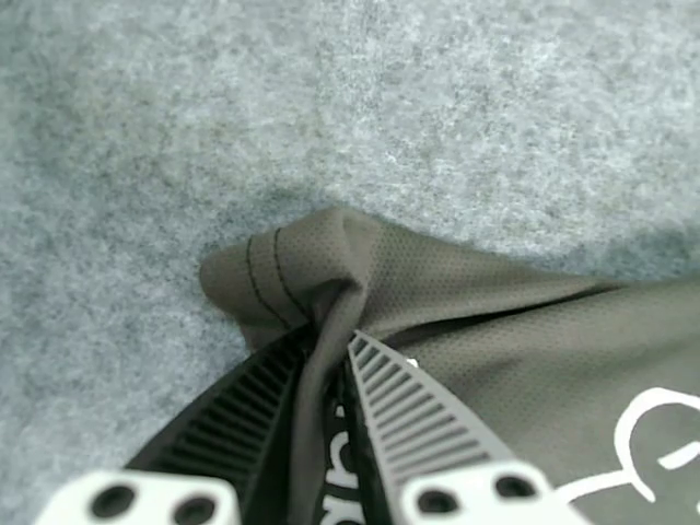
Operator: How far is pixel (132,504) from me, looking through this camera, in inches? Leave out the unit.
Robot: 2.8
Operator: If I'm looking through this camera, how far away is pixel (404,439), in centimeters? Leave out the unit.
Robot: 8.8
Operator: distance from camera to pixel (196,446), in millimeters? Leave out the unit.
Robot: 87
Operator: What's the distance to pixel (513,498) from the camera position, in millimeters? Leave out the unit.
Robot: 74
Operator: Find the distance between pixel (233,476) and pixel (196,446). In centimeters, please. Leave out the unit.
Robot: 0.9
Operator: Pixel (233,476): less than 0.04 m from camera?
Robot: No.
